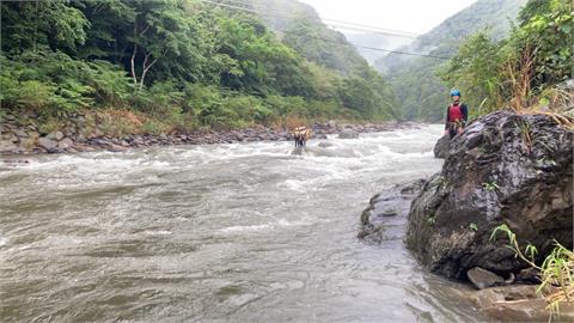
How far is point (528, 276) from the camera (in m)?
3.934
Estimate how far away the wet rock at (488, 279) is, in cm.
399.2
